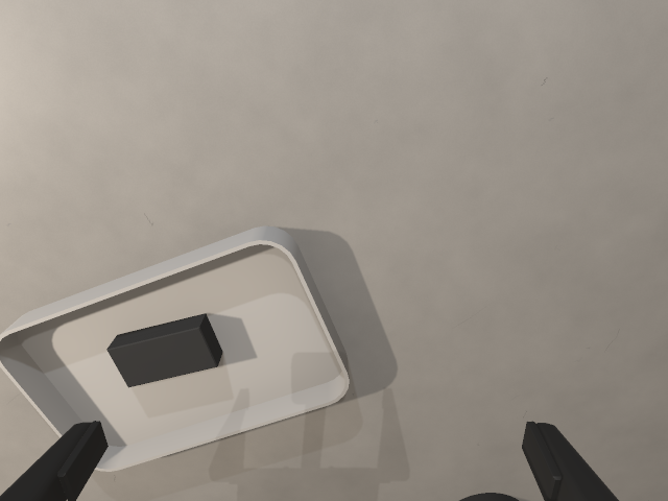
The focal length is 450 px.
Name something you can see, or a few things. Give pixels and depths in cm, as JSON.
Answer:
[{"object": "box", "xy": [166, 351], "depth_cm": 33.4}, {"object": "tray", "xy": [197, 407], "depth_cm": 38.2}]

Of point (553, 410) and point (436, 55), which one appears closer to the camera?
point (436, 55)

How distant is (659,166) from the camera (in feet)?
1.011

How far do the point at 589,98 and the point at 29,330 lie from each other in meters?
0.430

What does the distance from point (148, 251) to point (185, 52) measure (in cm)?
13.8

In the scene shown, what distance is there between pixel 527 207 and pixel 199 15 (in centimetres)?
24.6

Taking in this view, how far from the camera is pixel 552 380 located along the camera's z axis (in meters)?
0.380

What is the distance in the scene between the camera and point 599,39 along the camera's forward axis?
0.276 meters

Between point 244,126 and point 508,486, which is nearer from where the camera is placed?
point 244,126

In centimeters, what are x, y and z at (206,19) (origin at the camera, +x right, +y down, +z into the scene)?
(-7.5, -13.6, 26.8)

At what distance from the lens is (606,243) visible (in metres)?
0.331

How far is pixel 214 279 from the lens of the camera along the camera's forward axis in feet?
1.093

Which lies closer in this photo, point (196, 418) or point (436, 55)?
point (436, 55)

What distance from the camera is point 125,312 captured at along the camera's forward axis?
34.3cm

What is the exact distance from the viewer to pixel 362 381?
0.377 meters

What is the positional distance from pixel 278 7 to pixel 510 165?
179 millimetres

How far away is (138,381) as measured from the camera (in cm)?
34.4

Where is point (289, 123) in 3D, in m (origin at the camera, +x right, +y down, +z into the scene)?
(-0.029, -0.082, 0.292)
